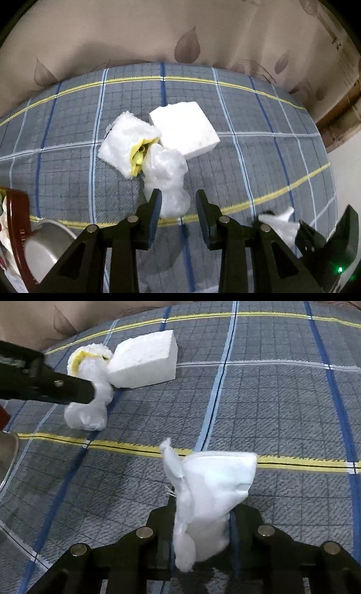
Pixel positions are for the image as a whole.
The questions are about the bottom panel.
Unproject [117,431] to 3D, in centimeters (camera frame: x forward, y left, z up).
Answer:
(18.4, 5.4, 1.3)

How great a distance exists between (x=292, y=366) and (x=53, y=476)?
0.242m

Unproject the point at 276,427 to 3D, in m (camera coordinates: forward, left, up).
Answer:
(0.142, -0.067, 0.013)

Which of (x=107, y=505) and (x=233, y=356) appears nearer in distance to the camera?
(x=107, y=505)

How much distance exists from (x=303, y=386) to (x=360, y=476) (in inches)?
3.59

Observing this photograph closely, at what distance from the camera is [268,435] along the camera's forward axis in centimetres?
14.1

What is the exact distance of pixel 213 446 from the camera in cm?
14.8

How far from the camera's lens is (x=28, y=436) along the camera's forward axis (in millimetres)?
229

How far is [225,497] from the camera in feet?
0.275

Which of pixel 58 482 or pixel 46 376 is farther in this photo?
pixel 58 482

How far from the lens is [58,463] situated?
18.2cm

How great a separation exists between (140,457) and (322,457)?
0.126 m

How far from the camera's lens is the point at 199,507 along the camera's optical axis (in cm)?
8.4

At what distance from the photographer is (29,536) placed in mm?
142

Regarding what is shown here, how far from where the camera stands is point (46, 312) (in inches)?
13.50

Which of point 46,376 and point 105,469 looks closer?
point 46,376

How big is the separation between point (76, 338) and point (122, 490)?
0.375 m

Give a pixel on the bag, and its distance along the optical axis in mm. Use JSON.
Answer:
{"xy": [87, 415], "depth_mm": 180}

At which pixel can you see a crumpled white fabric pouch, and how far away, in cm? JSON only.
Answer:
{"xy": [211, 488], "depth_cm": 8.5}

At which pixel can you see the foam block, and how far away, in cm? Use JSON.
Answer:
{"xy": [144, 360], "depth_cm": 19.4}
